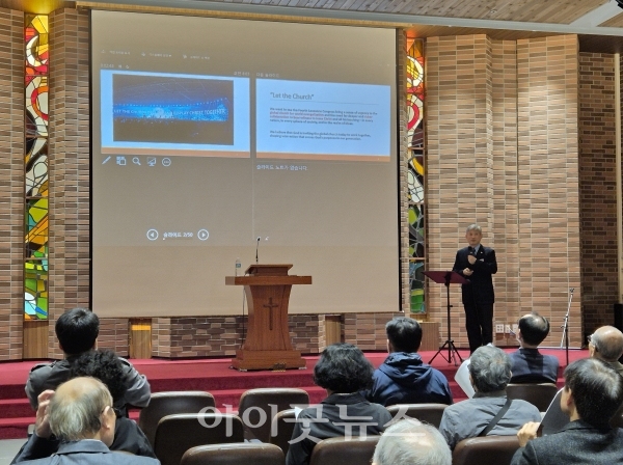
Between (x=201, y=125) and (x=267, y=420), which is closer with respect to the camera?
(x=267, y=420)

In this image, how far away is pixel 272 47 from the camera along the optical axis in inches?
326

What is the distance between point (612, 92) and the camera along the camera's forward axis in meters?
10.2

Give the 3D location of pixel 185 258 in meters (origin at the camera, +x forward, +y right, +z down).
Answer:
(8.02, -1.32, 0.28)

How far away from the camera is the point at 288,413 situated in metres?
3.38

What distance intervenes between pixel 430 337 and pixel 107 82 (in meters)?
4.72

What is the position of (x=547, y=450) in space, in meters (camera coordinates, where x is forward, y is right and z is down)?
(2.14, 0.66, 0.61)

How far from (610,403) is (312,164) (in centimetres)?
636

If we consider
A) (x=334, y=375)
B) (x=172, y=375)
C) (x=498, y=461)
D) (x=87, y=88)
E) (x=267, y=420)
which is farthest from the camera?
(x=87, y=88)

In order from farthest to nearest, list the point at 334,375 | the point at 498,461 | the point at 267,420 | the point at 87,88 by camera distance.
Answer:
the point at 87,88, the point at 267,420, the point at 334,375, the point at 498,461

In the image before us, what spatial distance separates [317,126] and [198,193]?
1.46 m

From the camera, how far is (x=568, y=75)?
9.46m

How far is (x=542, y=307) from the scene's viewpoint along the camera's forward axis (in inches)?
372

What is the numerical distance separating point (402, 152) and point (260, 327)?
3066mm

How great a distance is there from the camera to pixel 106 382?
291 centimetres

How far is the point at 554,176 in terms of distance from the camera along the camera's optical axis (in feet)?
31.0

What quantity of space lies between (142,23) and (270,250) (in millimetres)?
2719

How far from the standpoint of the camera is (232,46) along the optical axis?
814 centimetres

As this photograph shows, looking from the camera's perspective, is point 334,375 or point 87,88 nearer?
point 334,375

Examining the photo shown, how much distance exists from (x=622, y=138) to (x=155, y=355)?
6.56m

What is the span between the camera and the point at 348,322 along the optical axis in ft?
29.6

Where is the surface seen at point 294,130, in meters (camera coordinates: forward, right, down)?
(8.18, -0.18, -1.09)

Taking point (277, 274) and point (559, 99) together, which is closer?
point (277, 274)
